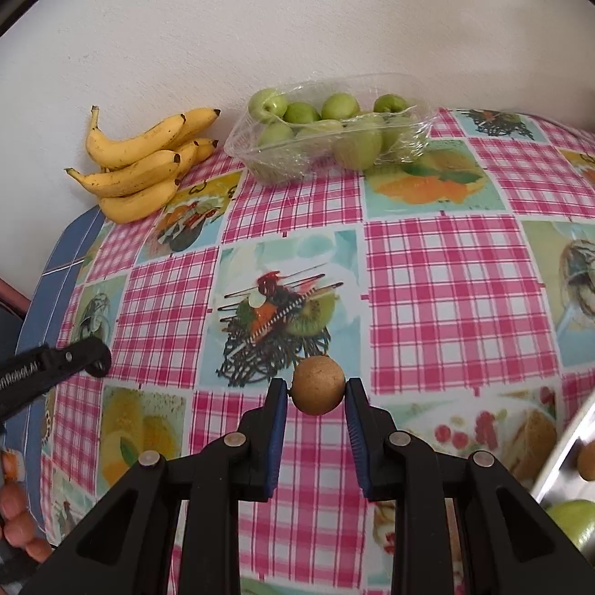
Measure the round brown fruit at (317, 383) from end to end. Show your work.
Physical size ~ 2.6 cm
Opposite edges: (317, 355), (317, 415)
Size in pixels = 415 - 355 = 60 px
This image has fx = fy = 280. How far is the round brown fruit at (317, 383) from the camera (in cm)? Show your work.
Distance from the camera = focal length * physical size / size in pixels = 280 * 2.6 / 60 = 12.1 cm
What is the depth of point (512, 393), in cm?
12.7
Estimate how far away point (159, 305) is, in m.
0.229
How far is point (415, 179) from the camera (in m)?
0.207
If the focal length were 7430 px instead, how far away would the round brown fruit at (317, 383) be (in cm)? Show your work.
Distance from the camera = focal length * physical size / size in pixels = 7430 * 2.6 / 60 = 322.0 cm
